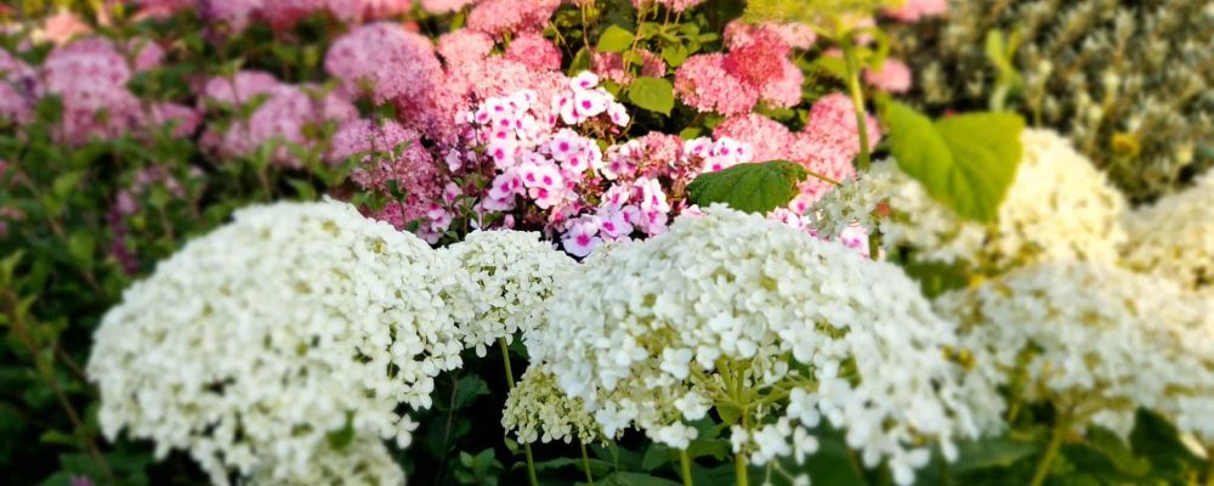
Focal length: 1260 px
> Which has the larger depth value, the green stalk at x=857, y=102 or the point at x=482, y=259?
The point at x=482, y=259.
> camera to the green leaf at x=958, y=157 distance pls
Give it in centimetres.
76.7 centimetres.
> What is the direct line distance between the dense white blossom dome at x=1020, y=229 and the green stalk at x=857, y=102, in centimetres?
14.2 centimetres.
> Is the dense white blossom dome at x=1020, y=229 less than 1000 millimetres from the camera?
Yes.
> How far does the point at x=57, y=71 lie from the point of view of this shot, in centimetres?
82.2 centimetres.
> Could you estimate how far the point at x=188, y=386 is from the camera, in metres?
0.774 metres.
